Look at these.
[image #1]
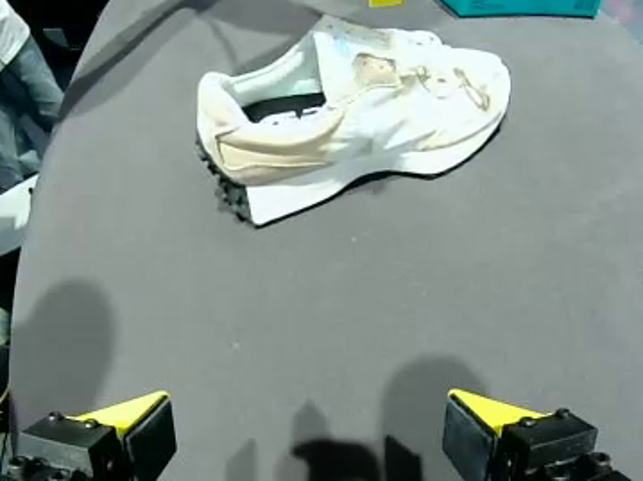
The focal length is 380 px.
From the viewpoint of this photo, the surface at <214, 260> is 30.3 cm away.
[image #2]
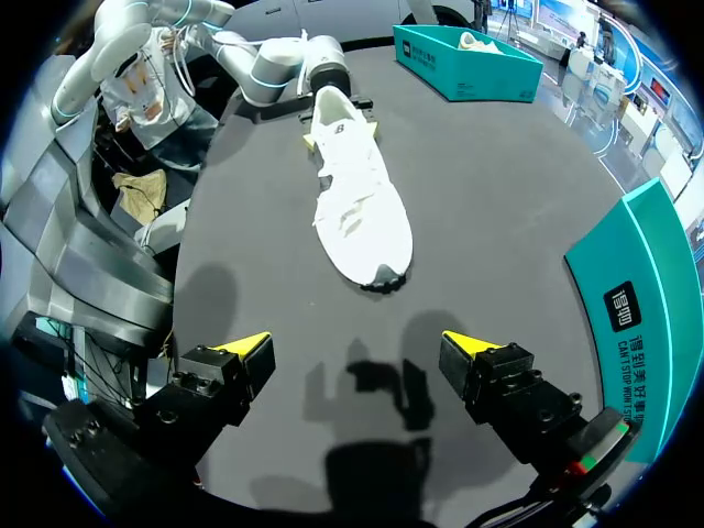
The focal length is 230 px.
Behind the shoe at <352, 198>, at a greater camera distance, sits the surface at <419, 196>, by 7.6 cm.
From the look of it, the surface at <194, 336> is 27.0 cm from the camera.
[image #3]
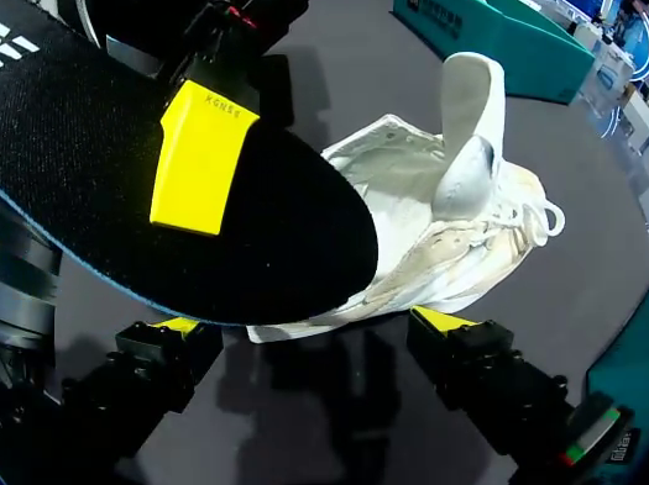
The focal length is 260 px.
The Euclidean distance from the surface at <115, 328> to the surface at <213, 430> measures 13.7 cm.
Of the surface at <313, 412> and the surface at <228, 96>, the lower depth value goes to the surface at <228, 96>.
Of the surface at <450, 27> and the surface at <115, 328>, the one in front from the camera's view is the surface at <115, 328>.
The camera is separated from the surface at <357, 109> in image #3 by 28.3 cm.
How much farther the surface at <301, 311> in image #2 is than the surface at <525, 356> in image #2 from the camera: 19.9 cm.
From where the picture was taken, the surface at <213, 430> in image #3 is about 16.0 cm away.
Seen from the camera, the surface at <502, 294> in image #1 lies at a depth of 25.9 cm.
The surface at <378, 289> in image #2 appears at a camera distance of 26.7 cm.
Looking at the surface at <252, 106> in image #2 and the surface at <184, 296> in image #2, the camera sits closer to the surface at <184, 296> in image #2.
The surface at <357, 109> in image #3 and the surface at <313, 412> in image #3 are 31.4 cm apart.
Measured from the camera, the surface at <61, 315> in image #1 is 29.4 cm away.
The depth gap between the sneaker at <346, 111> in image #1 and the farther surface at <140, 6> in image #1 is 38.5 cm.
